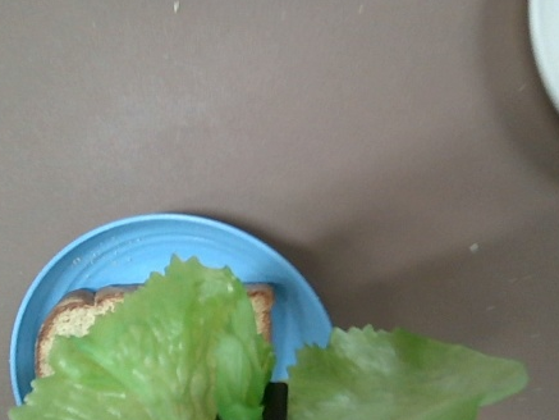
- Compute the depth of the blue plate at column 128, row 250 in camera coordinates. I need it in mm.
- roughly 305 millimetres
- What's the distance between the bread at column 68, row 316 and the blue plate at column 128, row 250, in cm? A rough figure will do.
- roughly 5 centimetres
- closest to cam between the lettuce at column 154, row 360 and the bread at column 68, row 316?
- the lettuce
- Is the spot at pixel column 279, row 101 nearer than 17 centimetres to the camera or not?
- no
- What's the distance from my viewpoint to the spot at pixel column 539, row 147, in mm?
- roughly 288 millimetres
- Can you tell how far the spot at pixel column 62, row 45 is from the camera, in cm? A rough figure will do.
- roughly 30 centimetres
